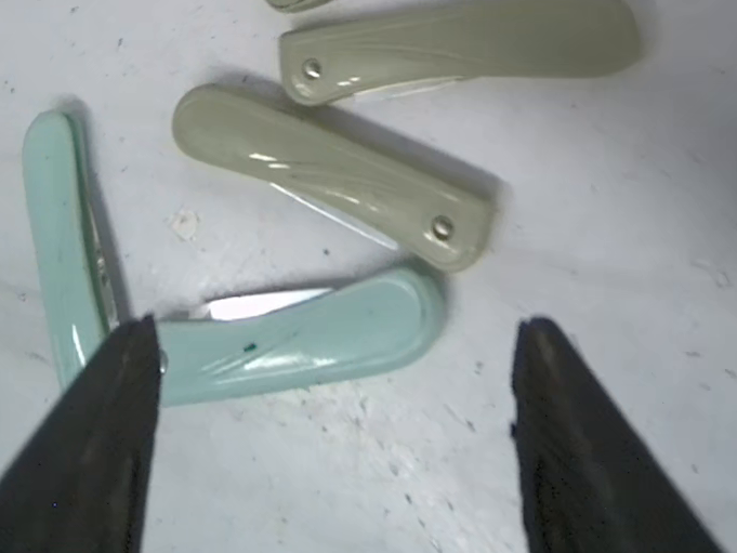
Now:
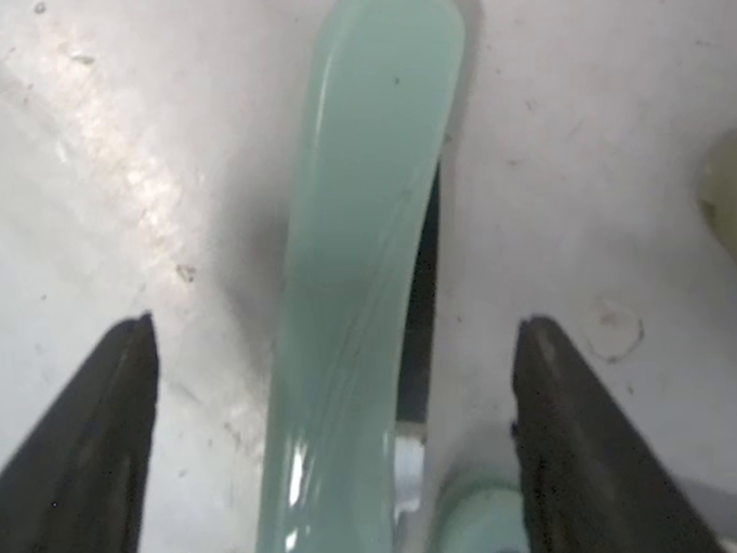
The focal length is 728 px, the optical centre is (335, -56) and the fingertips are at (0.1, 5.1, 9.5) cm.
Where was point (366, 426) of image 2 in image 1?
[86, 319]
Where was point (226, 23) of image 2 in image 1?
[7, 174]
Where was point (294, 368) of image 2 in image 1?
[51, 306]
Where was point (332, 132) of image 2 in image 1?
[35, 194]
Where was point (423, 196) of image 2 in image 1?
[75, 201]
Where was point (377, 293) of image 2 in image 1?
[67, 254]
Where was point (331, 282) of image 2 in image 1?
[52, 259]
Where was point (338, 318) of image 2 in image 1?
[57, 274]
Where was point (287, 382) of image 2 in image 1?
[51, 315]
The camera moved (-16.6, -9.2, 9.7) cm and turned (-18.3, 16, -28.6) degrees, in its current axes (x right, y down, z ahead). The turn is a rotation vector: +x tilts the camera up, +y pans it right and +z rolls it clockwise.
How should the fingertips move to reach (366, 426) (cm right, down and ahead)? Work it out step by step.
Same point in image 1: (86, 319)
Lens distortion: small
Without the rotation = (86, 319) rotated by (18.3, -16, 28.6) degrees = (-247, -120)
Parallax in x = -247 - 366 = -613 px
Pixels from centre = -247 - 335 = -582 px
Depth = (focal length · move right - pixels from centre · move ahead) / parallax = (728 · (-16.6) - (-582) · 9.7) / (-613) = (-12084.8 - (-5645.4)) / (-613) = -6439.4 / (-613) = 10.5 cm
Right of the camera ≈ 0.5 cm
Down from the camera ≈ 6.5 cm
Offset = (right, down, depth) - fingertips = (0.5, 6.5, 10.5) - (0.1, 5.1, 9.5) = (0.4, 1.4, 1.0) cm
Between the fingers? maybe
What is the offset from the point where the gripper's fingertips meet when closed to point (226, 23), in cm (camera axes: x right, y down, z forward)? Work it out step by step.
Same point in image 1: (7, 174)
Lens distortion: small
Without the rotation = (7, 174) rotated by (18.3, -16, 28.6) degrees = (-296, -311)
Parallax in x = -296 - 226 = -522 px
Pixels from centre = -296 - 335 = -631 px
Depth = (focal length · move right - pixels from centre · move ahead) / parallax = (728 · (-16.6) - (-631) · 9.7) / (-522) = (-12084.8 - (-6120.7)) / (-522) = -5964.1 / (-522) = 11.4 cm
Right of the camera = (x - centre x) · depth / focal length = (226 - 335) · 11.4 / 728 = -1.7 cm
Down from the camera = (y - centre y) · depth / focal length = (23 - (-56)) · 11.4 / 728 = 1.2 cm
Offset = (right, down, depth) - fingertips = (-1.7, 1.2, 11.4) - (0.1, 5.1, 9.5) = (-1.8, -3.9, 1.9) cm
Between the fingers? no
